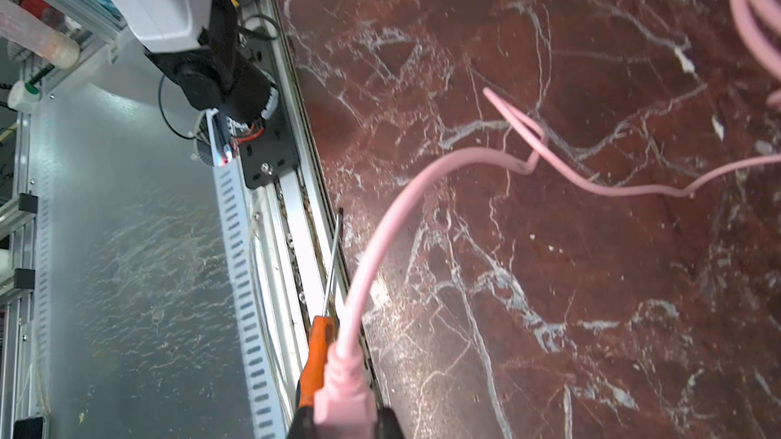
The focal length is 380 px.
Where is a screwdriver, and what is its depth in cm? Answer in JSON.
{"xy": [324, 318], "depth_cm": 34.8}
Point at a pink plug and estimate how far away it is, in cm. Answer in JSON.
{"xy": [347, 413], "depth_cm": 8.3}
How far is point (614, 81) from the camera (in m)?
0.297
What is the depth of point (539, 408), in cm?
27.4
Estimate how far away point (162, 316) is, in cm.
45.6
